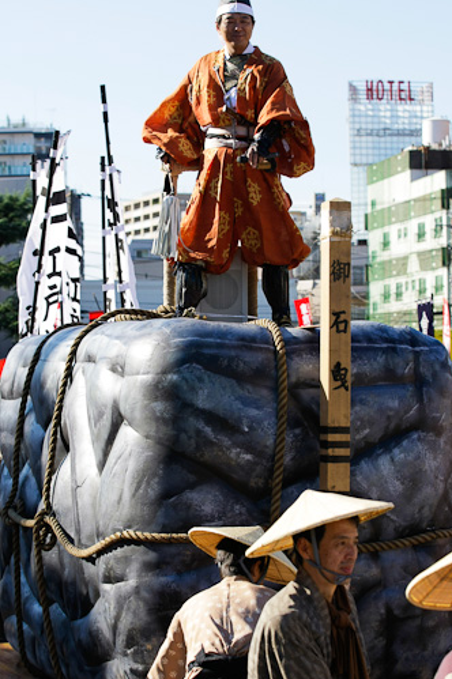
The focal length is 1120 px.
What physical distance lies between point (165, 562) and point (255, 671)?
123 centimetres

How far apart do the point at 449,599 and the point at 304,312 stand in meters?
14.9

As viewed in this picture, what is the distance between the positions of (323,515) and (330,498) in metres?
0.14

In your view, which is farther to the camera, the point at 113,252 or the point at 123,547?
the point at 113,252

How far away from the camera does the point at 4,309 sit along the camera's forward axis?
4284 cm

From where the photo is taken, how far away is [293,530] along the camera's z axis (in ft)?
10.1

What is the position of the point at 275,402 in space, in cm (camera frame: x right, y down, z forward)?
(19, 25, 439)

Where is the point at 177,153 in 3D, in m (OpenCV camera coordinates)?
(-0.25, -0.96, 5.82)

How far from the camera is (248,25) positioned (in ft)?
18.6

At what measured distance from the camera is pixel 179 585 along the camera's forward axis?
13.8ft

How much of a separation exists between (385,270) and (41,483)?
54.1 m

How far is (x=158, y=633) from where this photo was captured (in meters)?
4.21

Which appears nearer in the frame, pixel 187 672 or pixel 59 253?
pixel 187 672

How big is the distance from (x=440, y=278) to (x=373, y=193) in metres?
8.81

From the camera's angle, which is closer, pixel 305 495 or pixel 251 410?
pixel 305 495

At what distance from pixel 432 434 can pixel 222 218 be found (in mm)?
1580

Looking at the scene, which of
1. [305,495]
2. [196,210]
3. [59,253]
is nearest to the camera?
[305,495]

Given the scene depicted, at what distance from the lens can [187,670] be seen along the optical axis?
364 cm

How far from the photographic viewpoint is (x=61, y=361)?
17.6 ft

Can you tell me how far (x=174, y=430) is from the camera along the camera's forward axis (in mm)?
4244

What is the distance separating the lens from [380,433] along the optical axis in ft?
15.1

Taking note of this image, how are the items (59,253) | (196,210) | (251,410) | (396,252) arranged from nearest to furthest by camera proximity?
(251,410)
(196,210)
(59,253)
(396,252)

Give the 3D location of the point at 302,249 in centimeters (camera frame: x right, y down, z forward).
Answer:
(39, -46, 573)
